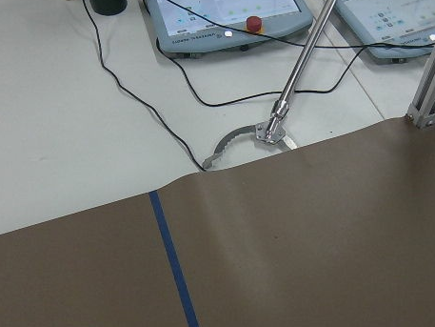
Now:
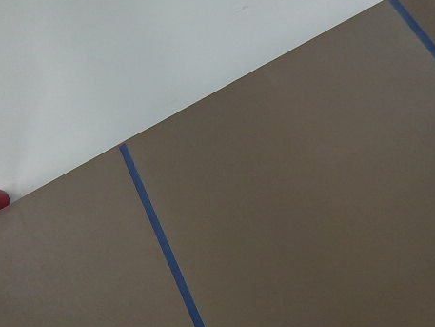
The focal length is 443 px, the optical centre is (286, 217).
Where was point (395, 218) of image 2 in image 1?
out of view
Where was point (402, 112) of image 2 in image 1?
[113, 324]
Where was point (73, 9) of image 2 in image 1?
out of view
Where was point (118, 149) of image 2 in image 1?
out of view
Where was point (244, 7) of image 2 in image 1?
[41, 159]
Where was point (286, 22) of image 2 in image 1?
[77, 184]
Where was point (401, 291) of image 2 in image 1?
out of view
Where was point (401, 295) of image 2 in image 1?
out of view
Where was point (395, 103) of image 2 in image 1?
[109, 312]
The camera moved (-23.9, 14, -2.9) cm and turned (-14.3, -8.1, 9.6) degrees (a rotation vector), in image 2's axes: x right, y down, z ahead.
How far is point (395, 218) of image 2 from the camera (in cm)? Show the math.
Same point in image 1: out of view, so can't triangulate
Depth by eye ≈ 49.1 cm
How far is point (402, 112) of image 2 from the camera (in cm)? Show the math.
Same point in image 1: (113, 324)
Lens distortion: small
With the camera's turn undone = (113, 324) rotated by (14.3, 8.1, -9.6) degrees = (196, 230)
Shift in x = 196 − 402 = -206 px
Pixels from centre = 196 − 286 = -90 px
Depth = (focal length × move right − pixels from centre × move ahead) ÷ shift = (443 × (-23.9) − (-90) × (-2.9)) ÷ (-206) = (-10587.7 − 261) ÷ (-206) = -10848.7 ÷ (-206) = 52.7 cm
